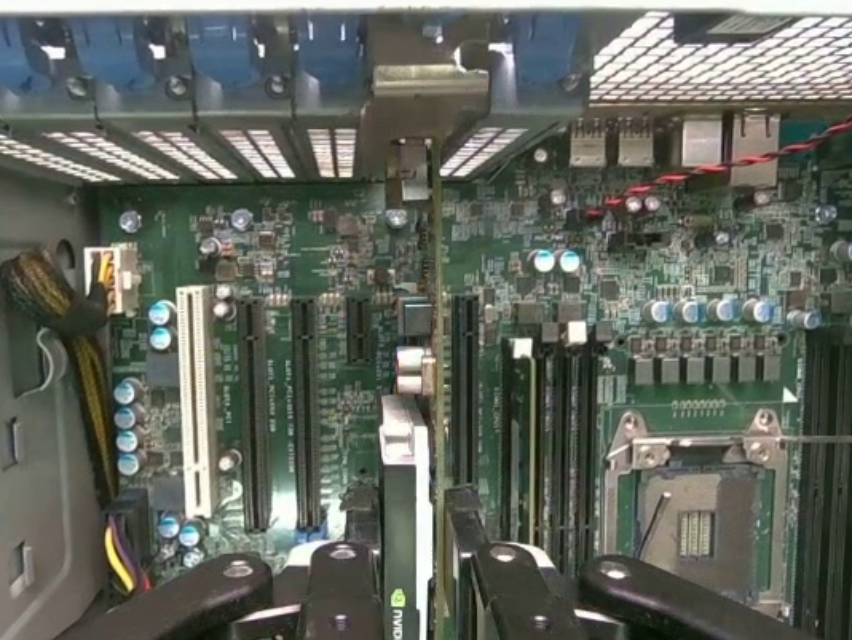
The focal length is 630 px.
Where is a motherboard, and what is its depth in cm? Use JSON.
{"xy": [623, 347], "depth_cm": 24.8}
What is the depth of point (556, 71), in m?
0.123
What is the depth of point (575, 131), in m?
0.224
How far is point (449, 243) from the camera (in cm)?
24.3
